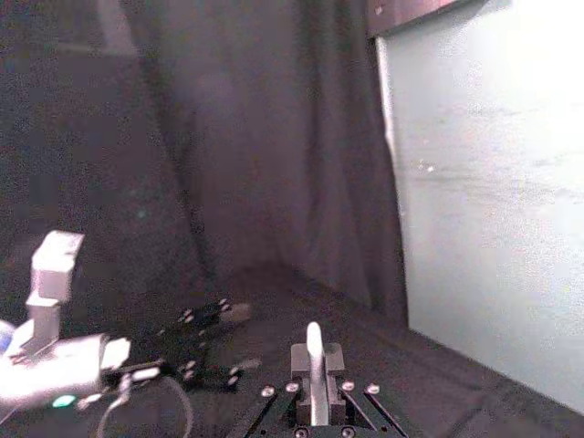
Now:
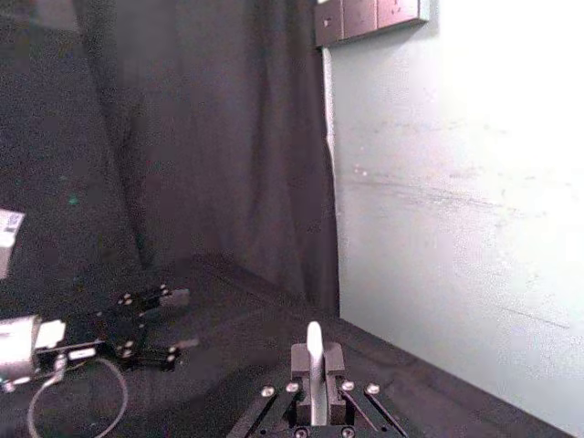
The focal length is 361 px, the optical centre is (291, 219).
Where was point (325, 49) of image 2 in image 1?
[379, 39]
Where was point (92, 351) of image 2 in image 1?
[156, 371]
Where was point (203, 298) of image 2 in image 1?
[265, 308]
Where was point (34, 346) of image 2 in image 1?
[100, 366]
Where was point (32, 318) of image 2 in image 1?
[99, 337]
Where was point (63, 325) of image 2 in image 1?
[128, 343]
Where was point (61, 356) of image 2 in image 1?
[127, 376]
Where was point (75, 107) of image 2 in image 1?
[135, 124]
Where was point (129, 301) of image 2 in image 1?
[190, 317]
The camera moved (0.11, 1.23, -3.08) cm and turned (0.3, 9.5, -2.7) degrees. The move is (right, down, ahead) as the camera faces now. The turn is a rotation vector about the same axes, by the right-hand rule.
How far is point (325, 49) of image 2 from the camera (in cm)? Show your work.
Same point in image 1: (379, 39)
Lens distortion: small
Without the rotation = (379, 39) rotated by (-0.3, -9.5, 2.7) degrees = (325, 49)
Parallax in x = 325 - 325 = 0 px, too small to triangulate
Depth ≈ 84.4 cm
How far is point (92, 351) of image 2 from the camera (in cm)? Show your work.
Same point in image 1: (156, 371)
Lens distortion: small
Without the rotation = (156, 371) rotated by (-0.3, -9.5, 2.7) degrees = (74, 377)
Parallax in y = 377 - 351 = 26 px
Pixels from centre = 377 - 219 = 158 px
Depth = (focal length * move down - pixels from centre * move ahead) / parallax = (361 * 1.23 - 158 * (-3.08)) / 26 = (444.03 - (-486.64)) / 26 = 930.67 / 26 = 35.8 cm
